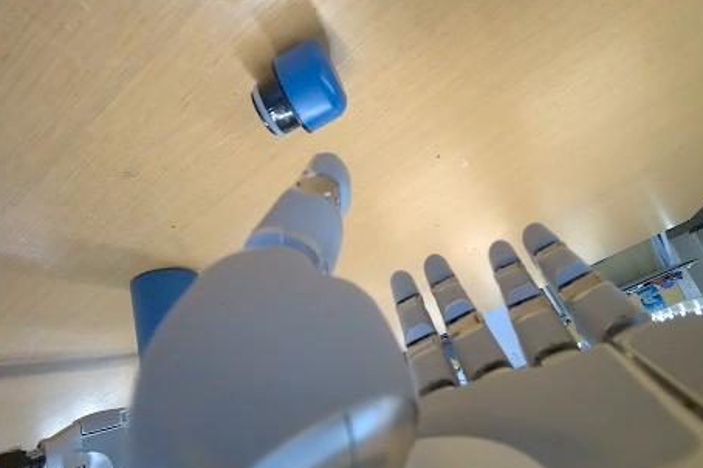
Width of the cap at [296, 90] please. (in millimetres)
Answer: approx. 55 millimeters
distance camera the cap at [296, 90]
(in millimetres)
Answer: approx. 210 millimeters
